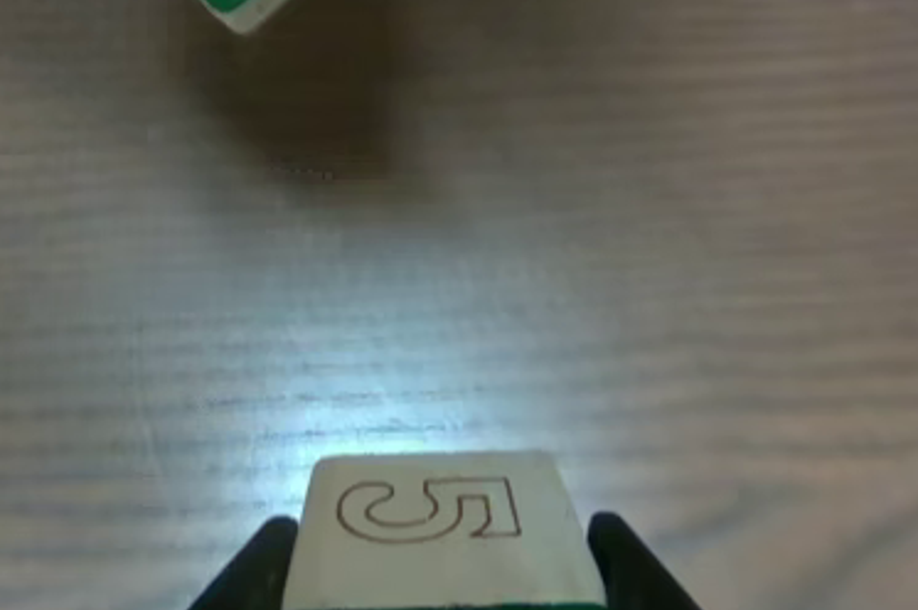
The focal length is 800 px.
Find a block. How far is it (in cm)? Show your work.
Pixel: (441, 603)
Opposite edges: (286, 589), (601, 589)
Span in the image = 601 - 286 = 315 px
Actual span ≈ 3.0 cm
Depth = focal length · actual span / span in the image = 800 · 3.0 / 315 = 7.6 cm
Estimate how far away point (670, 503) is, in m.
0.191
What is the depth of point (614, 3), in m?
0.163
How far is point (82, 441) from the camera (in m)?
0.169
